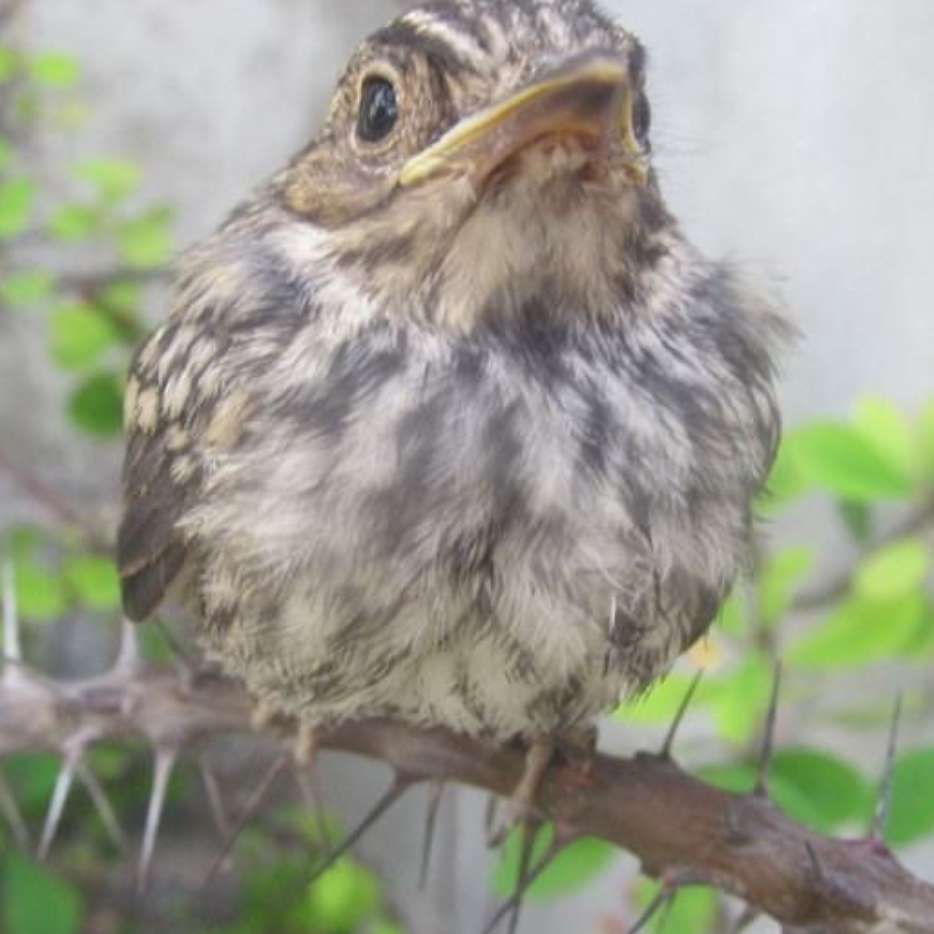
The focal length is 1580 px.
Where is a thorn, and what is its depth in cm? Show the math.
Location: (887, 778)
Edge pixels: (876, 843), (900, 692)
Span in the image = √((900 - 876)² + (843 - 692)²) = 153 px
Real span ≈ 1.4 cm
Distance from the camera = focal length · real span / span in the image = 1580 · 1.4 / 153 = 14.5 cm
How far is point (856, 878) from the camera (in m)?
0.138
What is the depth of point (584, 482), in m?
0.151
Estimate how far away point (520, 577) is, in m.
0.149
